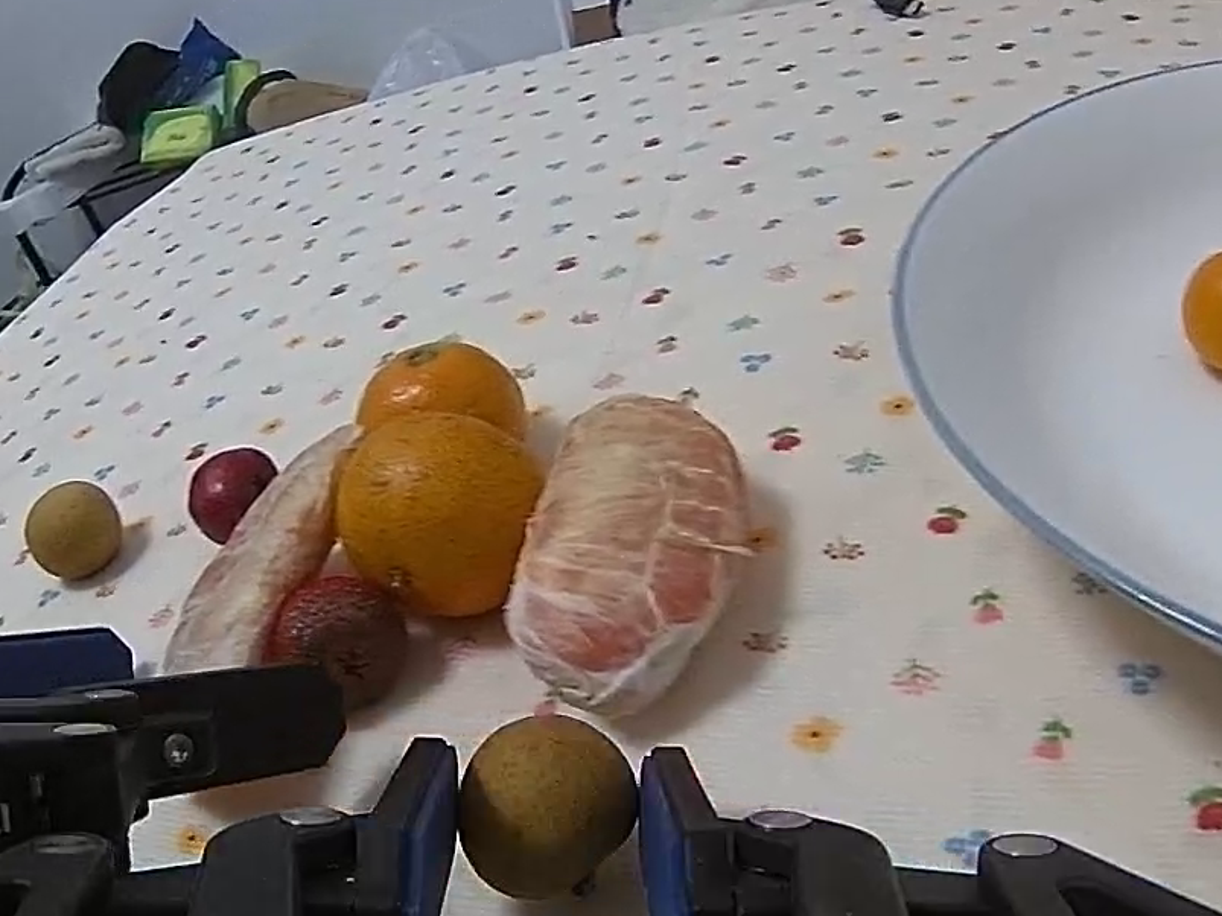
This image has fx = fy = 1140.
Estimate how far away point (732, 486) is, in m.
0.209
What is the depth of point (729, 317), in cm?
28.8
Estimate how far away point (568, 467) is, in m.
0.219
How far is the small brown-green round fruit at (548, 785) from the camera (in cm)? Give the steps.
Actual size ≈ 2.2 cm
Opposite edges: (548, 714), (548, 900)
Apparent size = 900 − 714 = 186 px
Depth = focal length × actual size / apparent size = 1140 × 2.2 / 186 = 13.5 cm
